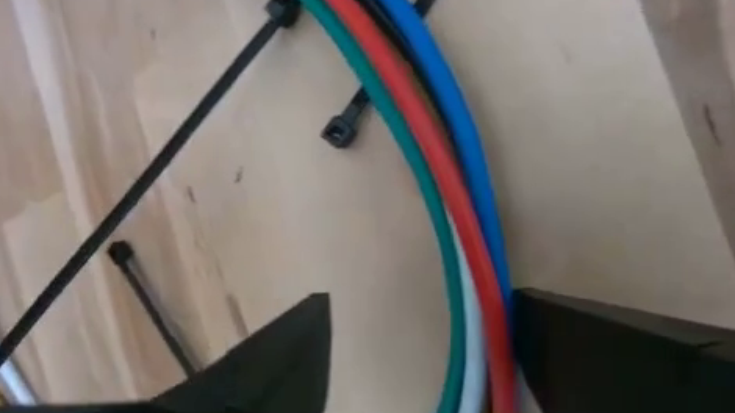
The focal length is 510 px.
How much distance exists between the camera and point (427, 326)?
124mm

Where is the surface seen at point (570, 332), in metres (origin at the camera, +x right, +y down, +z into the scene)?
(0.036, 0.022, 0.088)

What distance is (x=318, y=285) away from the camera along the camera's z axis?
5.38 inches

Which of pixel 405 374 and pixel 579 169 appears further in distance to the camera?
pixel 405 374

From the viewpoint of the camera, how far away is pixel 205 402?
5.9cm

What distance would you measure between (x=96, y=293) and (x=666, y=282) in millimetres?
174

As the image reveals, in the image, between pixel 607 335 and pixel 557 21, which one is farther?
pixel 557 21

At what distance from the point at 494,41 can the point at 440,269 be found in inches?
2.09

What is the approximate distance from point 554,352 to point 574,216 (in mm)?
29

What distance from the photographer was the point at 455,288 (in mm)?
112

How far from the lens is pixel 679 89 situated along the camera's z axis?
0.311 ft

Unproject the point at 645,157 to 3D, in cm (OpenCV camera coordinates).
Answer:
(5.4, -1.0, 9.9)

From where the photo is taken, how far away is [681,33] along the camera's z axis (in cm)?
9.4

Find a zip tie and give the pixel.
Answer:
[285,8]

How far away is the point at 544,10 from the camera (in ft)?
0.34

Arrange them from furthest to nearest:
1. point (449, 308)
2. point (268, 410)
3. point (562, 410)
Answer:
point (449, 308) > point (562, 410) > point (268, 410)

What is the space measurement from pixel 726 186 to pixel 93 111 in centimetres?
17.5

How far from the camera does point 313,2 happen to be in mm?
121
